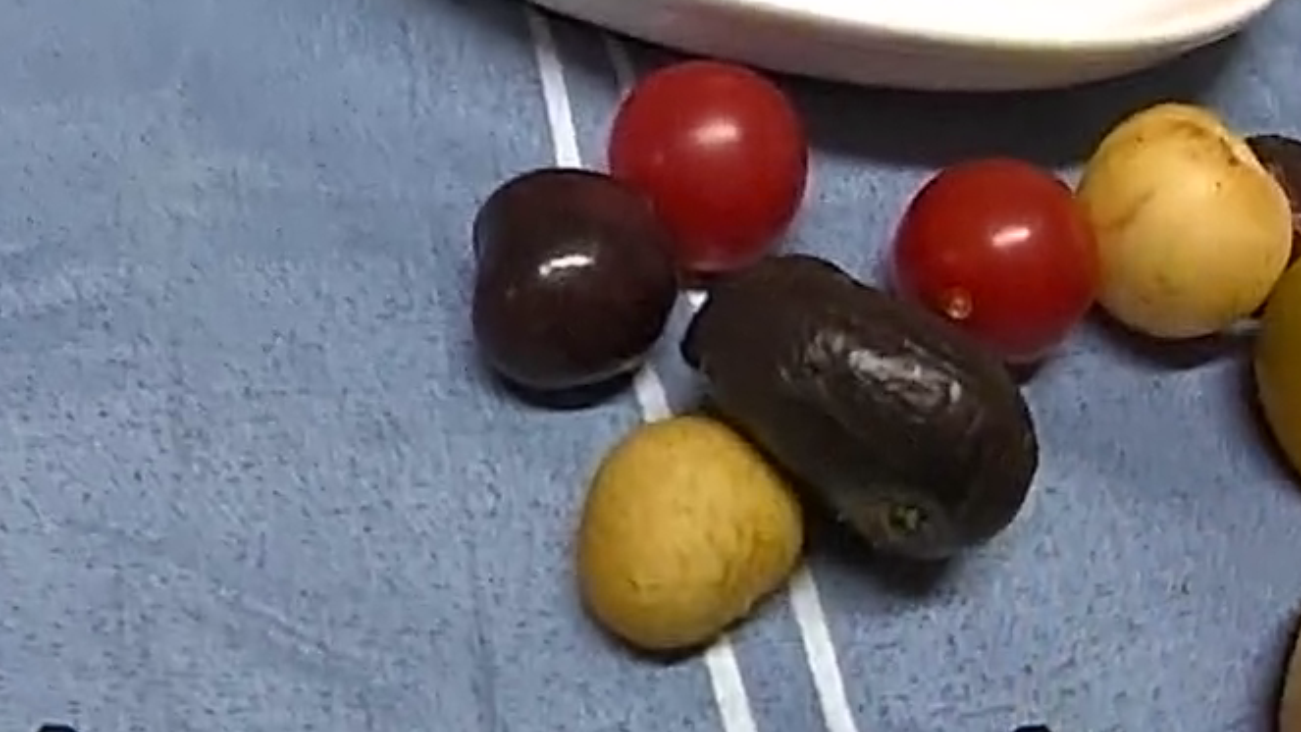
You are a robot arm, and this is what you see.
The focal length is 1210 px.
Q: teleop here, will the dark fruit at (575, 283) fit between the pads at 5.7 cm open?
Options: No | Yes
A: Yes
